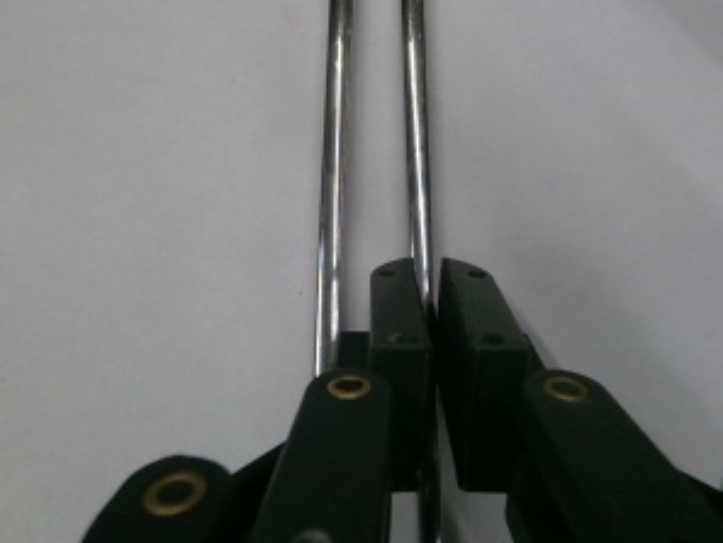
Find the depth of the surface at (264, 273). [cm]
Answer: 11.5
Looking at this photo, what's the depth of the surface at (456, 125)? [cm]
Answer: 12.7
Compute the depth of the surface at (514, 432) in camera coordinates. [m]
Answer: 0.073
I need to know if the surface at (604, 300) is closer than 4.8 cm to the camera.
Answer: no
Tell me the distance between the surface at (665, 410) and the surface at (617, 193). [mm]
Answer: 48
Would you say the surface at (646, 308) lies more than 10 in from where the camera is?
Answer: no
